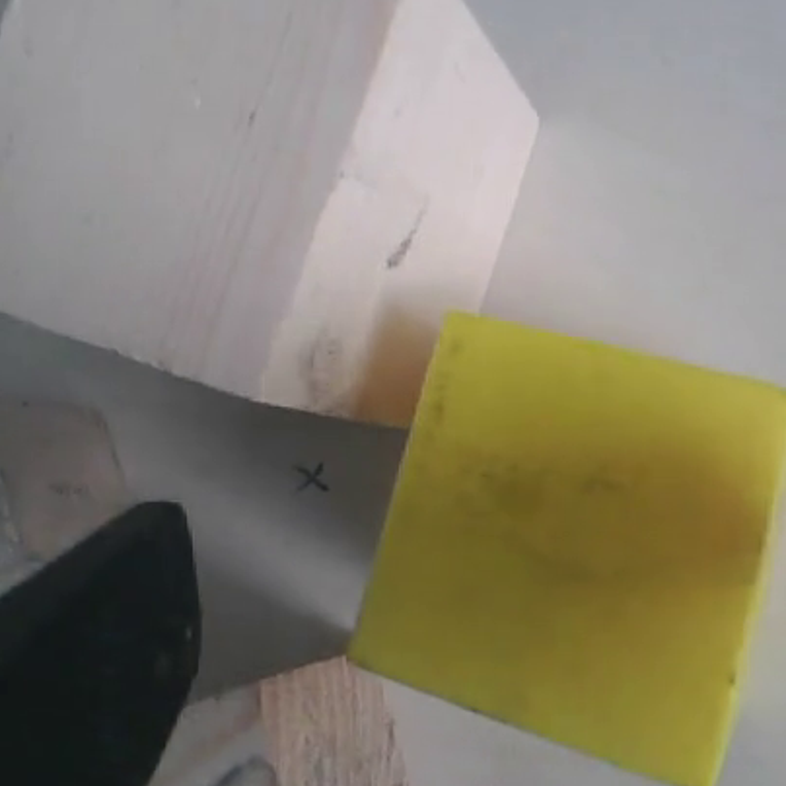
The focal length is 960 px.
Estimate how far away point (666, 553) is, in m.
0.143
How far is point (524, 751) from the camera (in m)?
0.200
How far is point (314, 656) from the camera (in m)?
0.218
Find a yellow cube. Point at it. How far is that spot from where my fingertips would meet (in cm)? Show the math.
Where the fingertips would meet: at (534, 569), depth ≈ 12.0 cm
Yellow cube: at (567, 584), depth ≈ 14.6 cm
Forward = object depth − fingertip depth = 14.6 − 12.0 = 2.6 cm
Right of the fingertips ≈ 0.5 cm
Down from the fingertips ≈ 0.9 cm
Distance = √(forward² + right² + down²) = √(2.6² + 0.5² + 0.9²) = 2.8 cm
